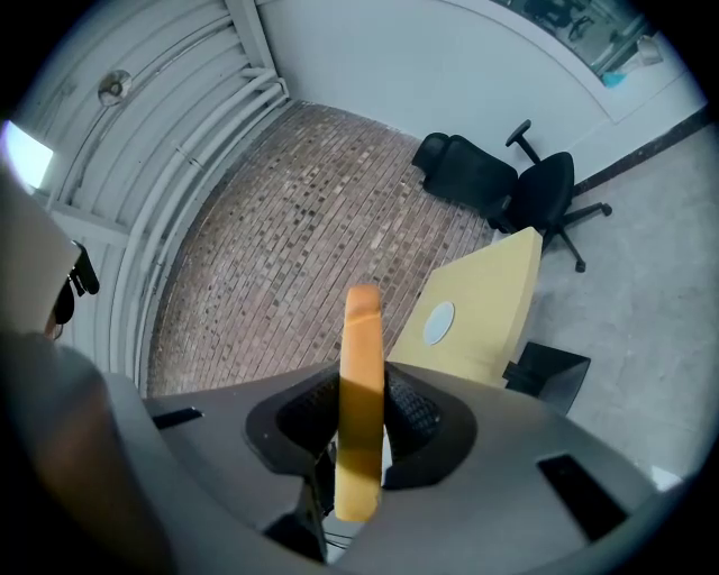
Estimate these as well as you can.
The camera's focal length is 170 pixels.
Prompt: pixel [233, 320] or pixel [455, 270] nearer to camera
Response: Pixel [455, 270]

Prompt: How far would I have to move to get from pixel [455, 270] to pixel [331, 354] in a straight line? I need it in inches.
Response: 33.9 inches

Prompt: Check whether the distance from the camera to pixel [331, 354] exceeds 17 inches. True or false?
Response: True

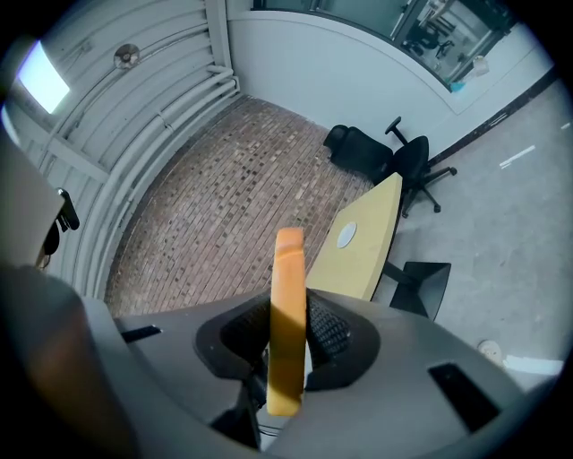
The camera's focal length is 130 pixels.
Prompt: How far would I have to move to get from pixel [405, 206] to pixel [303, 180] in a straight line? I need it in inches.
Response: 47.8 inches

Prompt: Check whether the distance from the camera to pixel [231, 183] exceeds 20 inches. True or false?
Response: True

